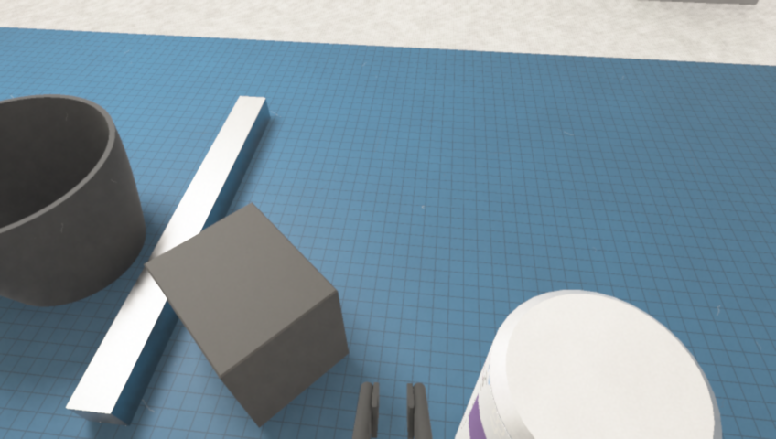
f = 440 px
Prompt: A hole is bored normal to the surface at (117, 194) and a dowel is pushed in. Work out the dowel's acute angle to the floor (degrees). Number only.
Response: 9

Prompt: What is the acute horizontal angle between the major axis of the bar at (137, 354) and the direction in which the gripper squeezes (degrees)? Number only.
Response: 85

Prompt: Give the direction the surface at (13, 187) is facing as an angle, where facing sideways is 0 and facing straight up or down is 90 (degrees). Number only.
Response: 13

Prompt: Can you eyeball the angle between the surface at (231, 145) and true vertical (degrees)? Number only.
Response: 90

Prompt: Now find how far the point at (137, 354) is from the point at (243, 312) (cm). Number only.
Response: 8.7

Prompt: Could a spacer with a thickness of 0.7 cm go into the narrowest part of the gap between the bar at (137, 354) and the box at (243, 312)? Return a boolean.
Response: True

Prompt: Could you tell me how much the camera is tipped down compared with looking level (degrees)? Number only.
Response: 50

